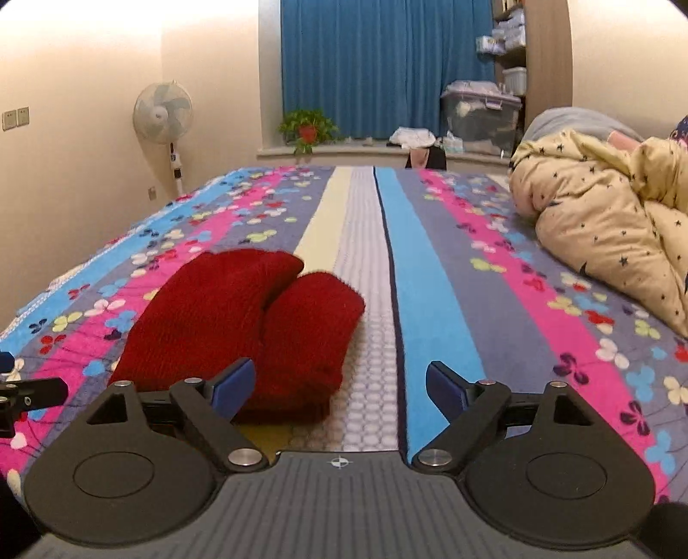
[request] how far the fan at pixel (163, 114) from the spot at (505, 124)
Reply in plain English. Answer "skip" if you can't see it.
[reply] distance from the fan at pixel (163, 114) to the spot at (505, 124) is roughly 7.6 feet
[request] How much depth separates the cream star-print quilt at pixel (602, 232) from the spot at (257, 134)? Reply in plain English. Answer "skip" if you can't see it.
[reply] From the viewpoint, the spot at (257, 134) is farther than the cream star-print quilt at pixel (602, 232) by approximately 4.9 feet.
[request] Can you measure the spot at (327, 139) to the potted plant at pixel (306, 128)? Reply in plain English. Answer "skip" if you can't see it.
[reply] The straight-line distance between the spot at (327, 139) and the potted plant at pixel (306, 128) is 0.6 feet.
